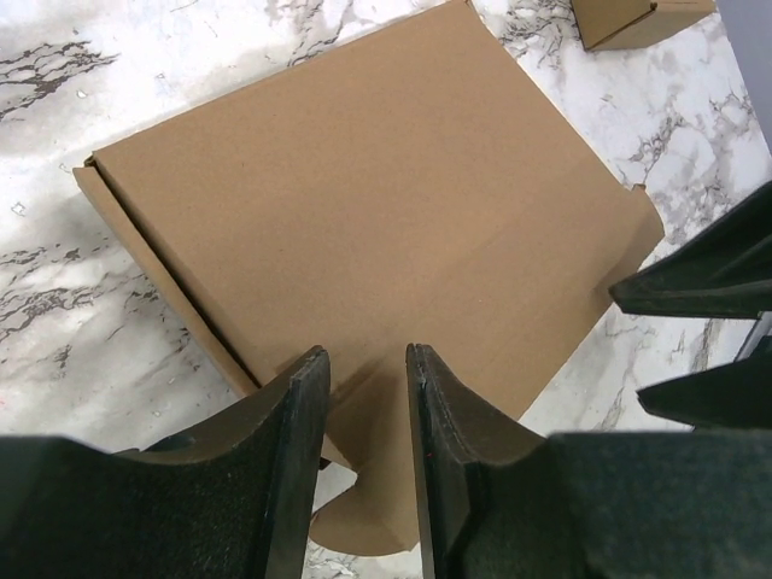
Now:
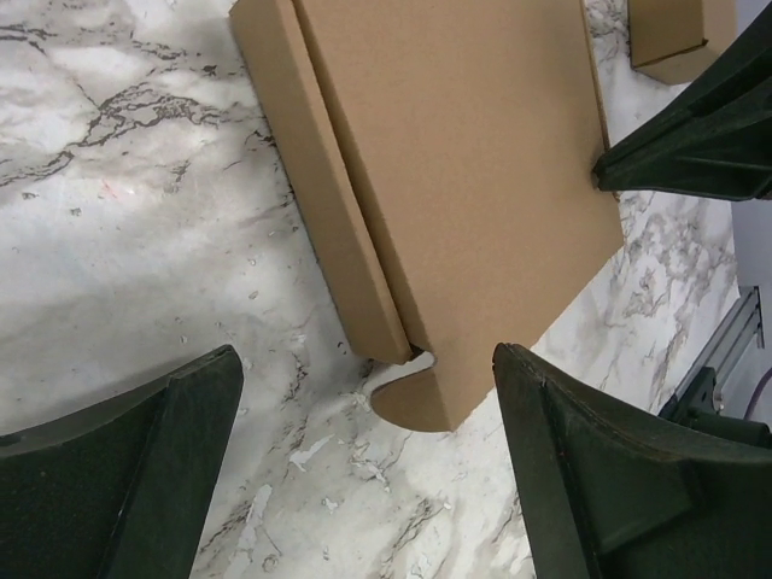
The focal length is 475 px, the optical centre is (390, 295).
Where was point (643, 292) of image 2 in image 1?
hidden
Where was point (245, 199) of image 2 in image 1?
[136, 359]
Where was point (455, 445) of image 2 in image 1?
hidden
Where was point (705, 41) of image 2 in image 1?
[653, 5]
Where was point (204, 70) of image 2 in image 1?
[67, 257]
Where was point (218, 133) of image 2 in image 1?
[94, 308]
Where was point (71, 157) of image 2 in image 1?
out of view
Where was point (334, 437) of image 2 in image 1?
hidden
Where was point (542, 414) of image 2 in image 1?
on the gripper
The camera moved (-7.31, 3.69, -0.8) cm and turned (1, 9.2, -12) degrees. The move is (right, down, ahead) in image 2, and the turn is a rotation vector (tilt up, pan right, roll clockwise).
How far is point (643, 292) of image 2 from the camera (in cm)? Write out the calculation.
In image 1: hidden, so can't triangulate
Depth ≈ 39.6 cm
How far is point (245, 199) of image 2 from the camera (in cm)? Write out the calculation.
In image 1: (136, 359)
Lens distortion: small
Corrected for the turn = (136, 359) rotated by (-1, -9.2, 12) degrees = (18, 306)
Parallax in x = 18 − 245 = -227 px
Pixels from centre = 18 − 390 = -372 px
Depth = (focal length × move right − pixels from centre × move ahead) / parallax = (475 × (-7.31) − (-372) × (-0.8)) / (-227) = (-3472.25 − 297.6) / (-227) = -3769.85 / (-227) = 16.6 cm
